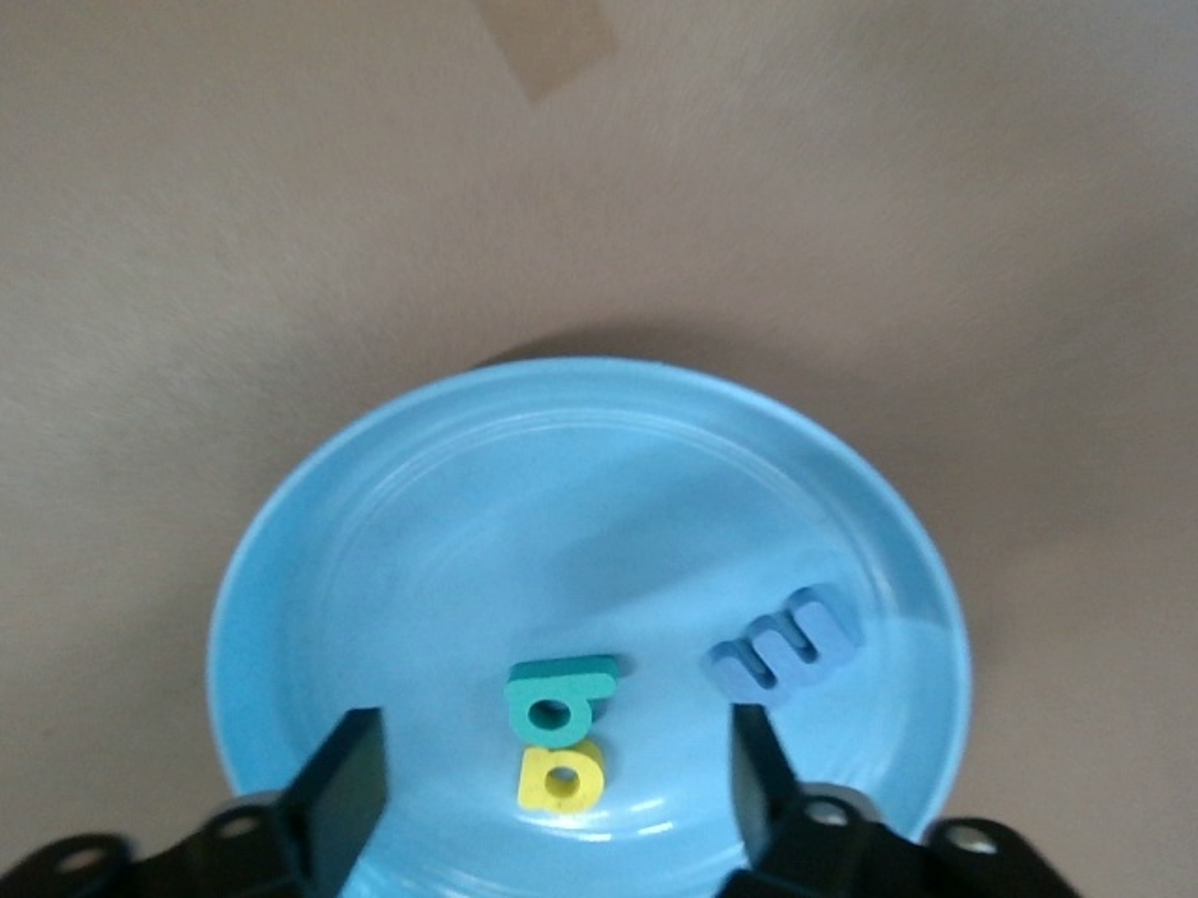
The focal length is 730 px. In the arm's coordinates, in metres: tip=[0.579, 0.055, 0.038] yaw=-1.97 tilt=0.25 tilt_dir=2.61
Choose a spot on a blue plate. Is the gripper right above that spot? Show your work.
Blue plate: pixel (555, 506)
Spot straight below the gripper: (572, 632)
Gap right in the image ≈ -0.004 m
Gap up in the image ≈ 0.038 m
Image right, in the arm's axes = (cos(yaw), sin(yaw)) = (cos(-1.97), sin(-1.97)) = (-0.389, -0.921)
Image up, in the arm's axes = (-sin(yaw), cos(yaw)) = (0.921, -0.389)
Move = gap right × image right + gap up × image up = -0.004 × (-0.389, -0.921) + 0.038 × (0.921, -0.389) = (0.037, -0.011) m
Goal = tip + move = (0.579, 0.055) + (0.037, -0.011) = (0.616, 0.044) m
Length of the move = √(0.037² + (-0.011)²) = 0.039 m
Lined up (within 0.02 m)? 0.039 ≥ 0.02, so no
